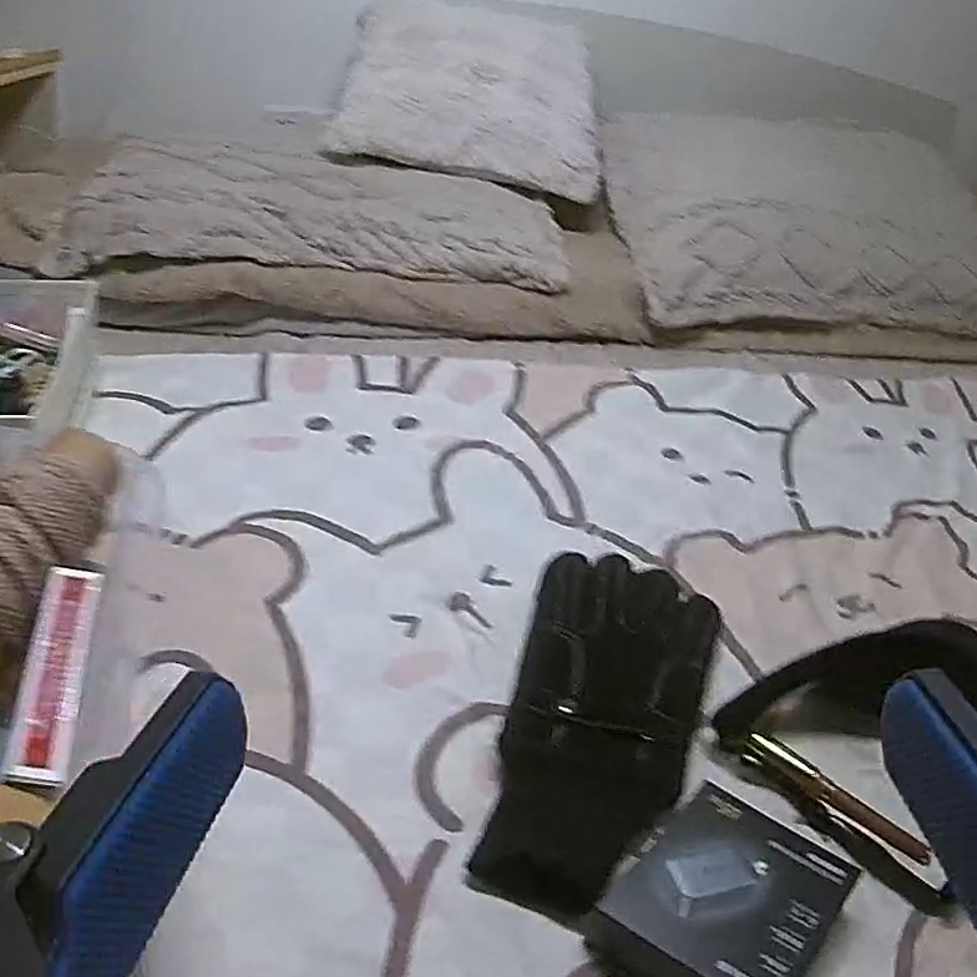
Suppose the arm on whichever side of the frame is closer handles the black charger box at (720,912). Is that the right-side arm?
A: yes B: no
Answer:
A
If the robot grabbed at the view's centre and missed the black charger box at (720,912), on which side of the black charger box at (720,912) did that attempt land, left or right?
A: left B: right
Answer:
A
